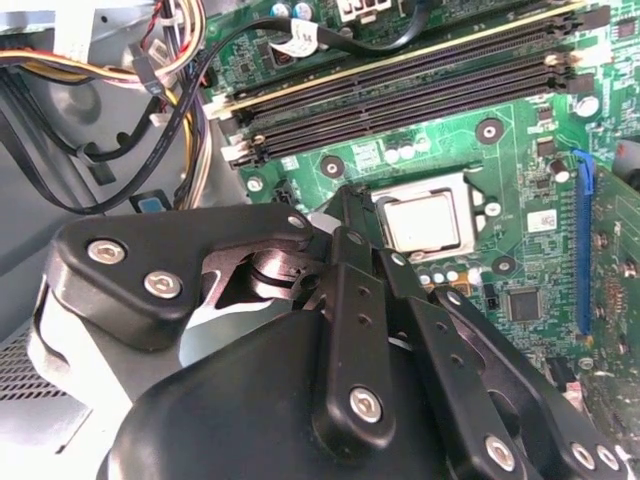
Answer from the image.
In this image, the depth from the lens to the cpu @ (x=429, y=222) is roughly 7.9 in.
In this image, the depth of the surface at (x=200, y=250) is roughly 3.3 in.
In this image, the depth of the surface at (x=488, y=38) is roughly 6.1 in.
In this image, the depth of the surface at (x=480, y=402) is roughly 3.0 in.
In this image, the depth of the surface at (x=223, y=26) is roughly 6.9 in.
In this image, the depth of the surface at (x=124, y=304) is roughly 2.6 in.
